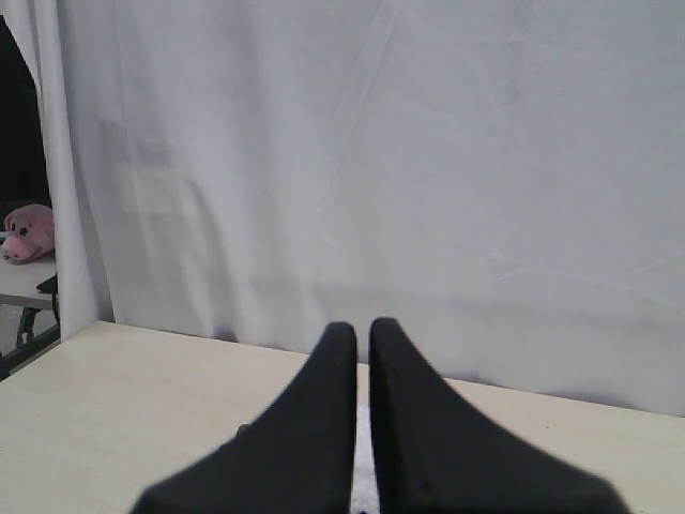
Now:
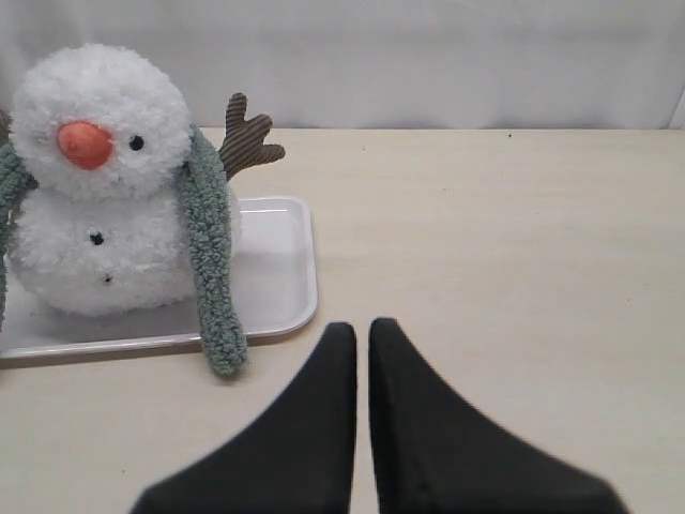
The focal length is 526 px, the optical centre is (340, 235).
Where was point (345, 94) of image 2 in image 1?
[532, 361]
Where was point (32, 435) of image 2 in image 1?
out of view
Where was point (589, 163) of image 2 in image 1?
out of view
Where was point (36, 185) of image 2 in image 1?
out of view
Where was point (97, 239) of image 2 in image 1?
out of view
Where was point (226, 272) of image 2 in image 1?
out of view
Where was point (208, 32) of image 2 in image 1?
[407, 296]
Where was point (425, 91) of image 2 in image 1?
[620, 371]
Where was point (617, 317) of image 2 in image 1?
out of view
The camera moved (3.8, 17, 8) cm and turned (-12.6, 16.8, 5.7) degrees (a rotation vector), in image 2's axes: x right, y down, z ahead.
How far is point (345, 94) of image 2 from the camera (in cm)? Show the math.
In image 1: (532, 361)
Lens distortion: small
With the camera's turn undone = (532, 361) rotated by (12.6, -16.8, -5.7) degrees = (372, 228)
Shift in y = 228 - 94 = 134 px
Pixels from centre = 228 - 235 = -7 px
Depth = (focal length × move down - pixels from centre × move ahead) / shift = (526 × 17 - (-7) × 8) / 134 = (8942 - (-56)) / 134 = 8998 / 134 = 67.1 cm
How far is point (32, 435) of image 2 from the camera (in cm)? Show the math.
In image 1: out of view, so can't triangulate
Estimated depth ≈ 31.9 cm
